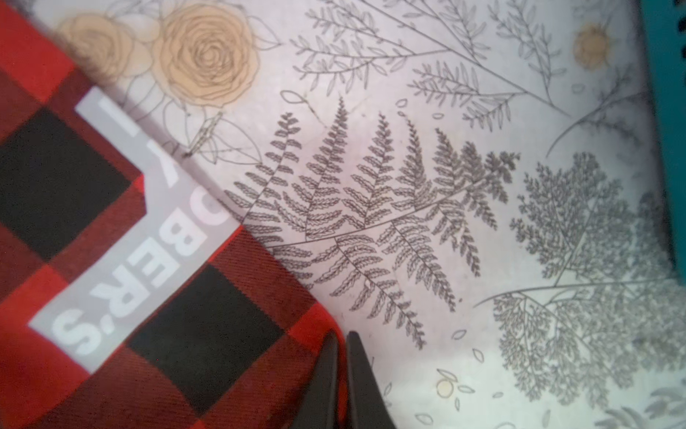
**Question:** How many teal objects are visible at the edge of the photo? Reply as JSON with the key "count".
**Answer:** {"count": 1}

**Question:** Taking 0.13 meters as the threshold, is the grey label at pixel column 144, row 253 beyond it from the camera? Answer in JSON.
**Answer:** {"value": false}

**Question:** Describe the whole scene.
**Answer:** A red and black checked cloth with a pale grey printed strip lies on a white surface decorated with drawings of ferns, leafy sprigs and tan roses. The dark tips of a gripper show at the bottom edge. Part of a teal object is visible on the right.

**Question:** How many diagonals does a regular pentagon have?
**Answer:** Five diagonals

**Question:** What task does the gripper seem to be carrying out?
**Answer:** It seems to be handling a piece of checked cloth lying on a patterned surface.

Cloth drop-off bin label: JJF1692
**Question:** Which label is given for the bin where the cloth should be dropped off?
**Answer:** JJF1692

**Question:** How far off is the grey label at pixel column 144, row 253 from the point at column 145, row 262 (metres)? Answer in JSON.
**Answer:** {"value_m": 0.003}

